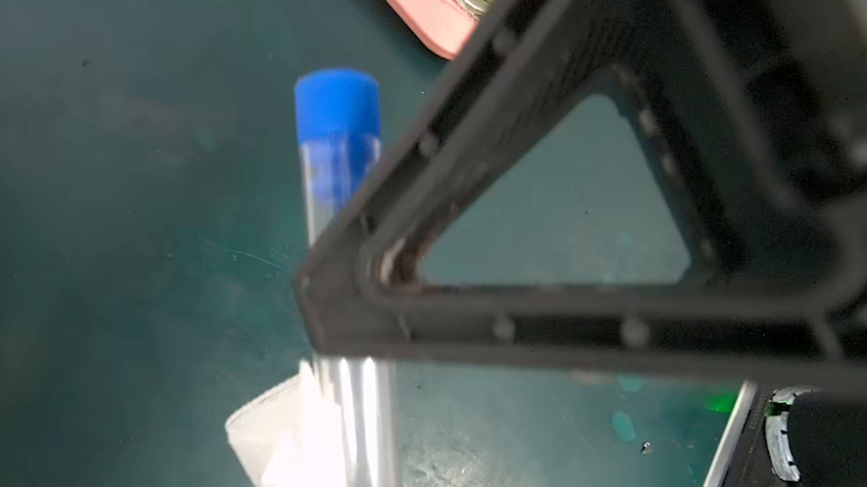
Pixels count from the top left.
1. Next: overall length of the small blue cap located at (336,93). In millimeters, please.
Looks like 14mm.
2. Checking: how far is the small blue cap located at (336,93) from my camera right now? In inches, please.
Depth: 3.1in.
